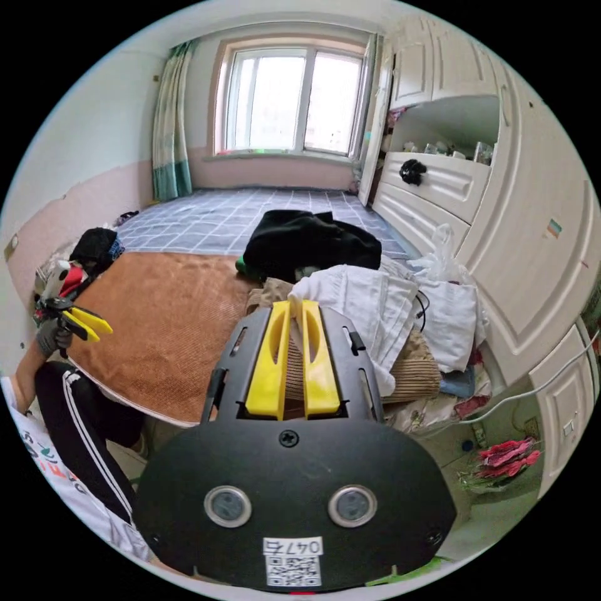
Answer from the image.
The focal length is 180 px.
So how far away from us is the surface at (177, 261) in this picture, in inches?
Approx. 26.8 in.
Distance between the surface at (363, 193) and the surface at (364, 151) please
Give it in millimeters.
Approx. 569 mm.
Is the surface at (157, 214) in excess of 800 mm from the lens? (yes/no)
Yes.
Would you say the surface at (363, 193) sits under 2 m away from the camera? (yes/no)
Yes.
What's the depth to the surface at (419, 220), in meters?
Approx. 0.755 m.
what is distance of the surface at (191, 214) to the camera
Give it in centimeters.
Approx. 112.0 cm.
